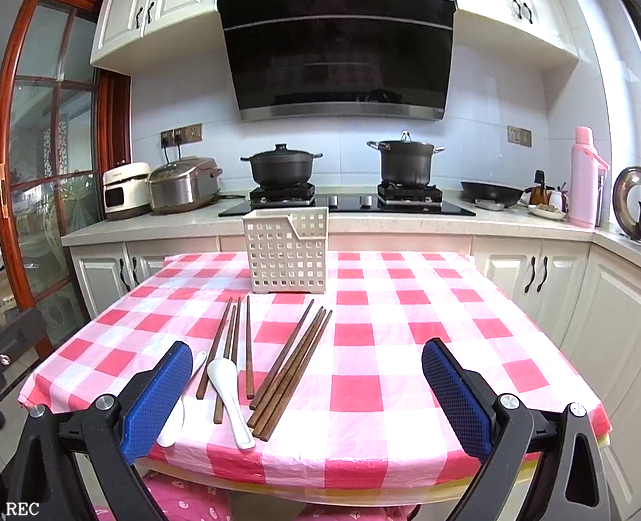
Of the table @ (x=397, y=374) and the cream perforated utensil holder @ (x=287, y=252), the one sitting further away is the cream perforated utensil holder.
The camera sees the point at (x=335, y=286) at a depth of 54.3 centimetres.
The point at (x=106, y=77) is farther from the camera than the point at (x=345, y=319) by 53.7 centimetres.
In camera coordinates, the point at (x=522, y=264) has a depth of 74.7 centimetres.
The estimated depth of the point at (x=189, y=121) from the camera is 118.4 centimetres.
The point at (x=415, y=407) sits 25.2 centimetres from the camera.
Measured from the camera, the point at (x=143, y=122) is 118.3 centimetres away.
